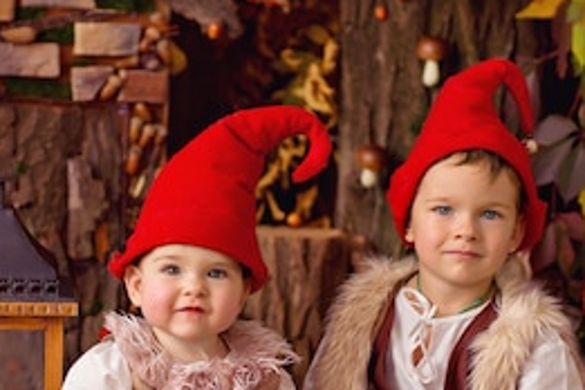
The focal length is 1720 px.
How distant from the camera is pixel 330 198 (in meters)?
3.65

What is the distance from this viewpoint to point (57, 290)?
8.34 feet

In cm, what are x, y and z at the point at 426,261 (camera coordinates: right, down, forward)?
(21, 10, 264)

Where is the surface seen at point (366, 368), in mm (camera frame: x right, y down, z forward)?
(116, 272, 2697)

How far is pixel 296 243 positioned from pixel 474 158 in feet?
2.44

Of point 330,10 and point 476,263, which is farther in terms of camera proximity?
point 330,10

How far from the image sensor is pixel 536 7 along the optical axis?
3.25m

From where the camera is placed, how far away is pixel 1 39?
3303 millimetres

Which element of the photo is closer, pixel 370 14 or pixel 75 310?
pixel 75 310

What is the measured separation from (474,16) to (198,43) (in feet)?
2.03

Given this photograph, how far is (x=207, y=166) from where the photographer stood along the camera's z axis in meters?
2.51

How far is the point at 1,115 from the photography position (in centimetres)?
330

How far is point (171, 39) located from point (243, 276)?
984 millimetres

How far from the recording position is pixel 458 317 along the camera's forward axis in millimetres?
2661

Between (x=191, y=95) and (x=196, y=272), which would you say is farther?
(x=191, y=95)

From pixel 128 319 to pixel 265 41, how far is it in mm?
1280

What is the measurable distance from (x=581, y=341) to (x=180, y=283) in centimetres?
120

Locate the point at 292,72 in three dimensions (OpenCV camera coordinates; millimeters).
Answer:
(0, -260, 3680)

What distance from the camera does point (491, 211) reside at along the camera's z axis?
8.54 feet

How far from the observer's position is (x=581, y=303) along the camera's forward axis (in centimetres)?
340

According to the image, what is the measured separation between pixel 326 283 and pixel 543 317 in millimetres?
766
